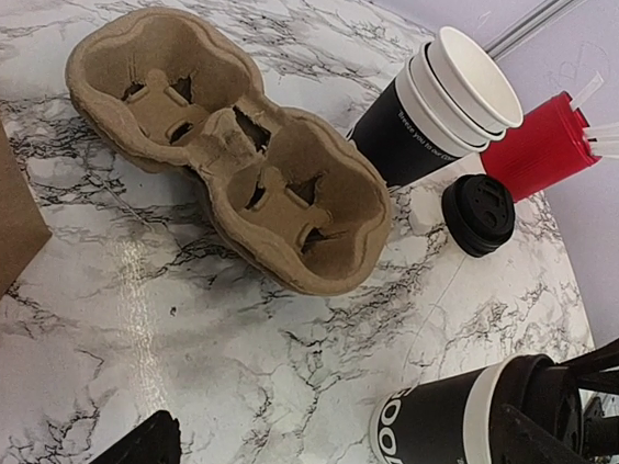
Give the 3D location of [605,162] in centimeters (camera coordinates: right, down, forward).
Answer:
(55.8, -13.7, 53.9)

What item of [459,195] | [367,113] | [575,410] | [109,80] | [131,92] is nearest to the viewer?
[575,410]

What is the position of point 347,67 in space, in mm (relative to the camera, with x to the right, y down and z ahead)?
(41, -187, 391)

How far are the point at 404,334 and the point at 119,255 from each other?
219 millimetres

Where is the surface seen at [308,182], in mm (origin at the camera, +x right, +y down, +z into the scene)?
(0, -33, 248)

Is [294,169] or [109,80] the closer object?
[109,80]

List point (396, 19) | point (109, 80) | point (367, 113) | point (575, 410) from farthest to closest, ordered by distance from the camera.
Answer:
point (396, 19)
point (367, 113)
point (109, 80)
point (575, 410)

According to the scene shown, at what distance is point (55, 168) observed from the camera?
19.3cm

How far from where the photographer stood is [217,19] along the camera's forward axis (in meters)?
0.315

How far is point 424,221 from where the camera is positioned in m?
0.354

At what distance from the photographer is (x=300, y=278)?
0.183 m

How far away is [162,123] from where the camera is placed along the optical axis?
22.2 cm

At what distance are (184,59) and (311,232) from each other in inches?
5.74

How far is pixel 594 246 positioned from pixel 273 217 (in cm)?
64.8

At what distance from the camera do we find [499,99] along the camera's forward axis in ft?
0.720

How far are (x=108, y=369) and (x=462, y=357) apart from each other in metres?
0.292

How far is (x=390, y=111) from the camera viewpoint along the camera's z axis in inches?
9.90

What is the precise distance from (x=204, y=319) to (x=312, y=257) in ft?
0.254

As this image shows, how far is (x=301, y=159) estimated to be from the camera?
0.241 m

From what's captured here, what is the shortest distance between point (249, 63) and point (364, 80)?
0.219 metres

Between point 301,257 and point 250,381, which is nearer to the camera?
point 250,381

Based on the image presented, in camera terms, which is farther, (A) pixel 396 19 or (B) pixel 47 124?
(A) pixel 396 19

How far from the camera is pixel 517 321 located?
15.11 inches
